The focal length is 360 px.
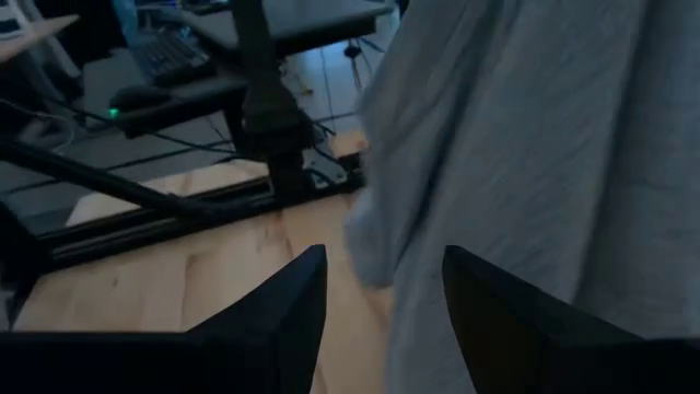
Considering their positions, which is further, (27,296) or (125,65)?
(125,65)

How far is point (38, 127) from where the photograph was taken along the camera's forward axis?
276.8cm

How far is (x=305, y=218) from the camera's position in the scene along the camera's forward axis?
0.51 m

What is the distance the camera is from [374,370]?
0.33 m

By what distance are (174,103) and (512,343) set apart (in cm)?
84.3

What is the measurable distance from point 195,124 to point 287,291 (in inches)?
32.93

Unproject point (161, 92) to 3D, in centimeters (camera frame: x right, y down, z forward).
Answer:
(-42.0, -23.4, 77.3)

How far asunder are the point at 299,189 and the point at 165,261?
204 mm

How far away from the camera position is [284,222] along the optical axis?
1.679 ft

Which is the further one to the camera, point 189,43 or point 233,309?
point 189,43

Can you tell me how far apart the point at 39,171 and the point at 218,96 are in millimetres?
443

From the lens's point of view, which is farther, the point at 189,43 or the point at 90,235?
the point at 189,43

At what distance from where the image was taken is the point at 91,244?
0.49m

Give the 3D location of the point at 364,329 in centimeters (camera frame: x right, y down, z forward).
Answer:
(1.2, 13.4, 36.6)

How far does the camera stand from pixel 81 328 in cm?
40.1

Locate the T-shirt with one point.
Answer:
[525,143]

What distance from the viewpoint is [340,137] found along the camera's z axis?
675 mm

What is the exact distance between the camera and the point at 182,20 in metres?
1.15
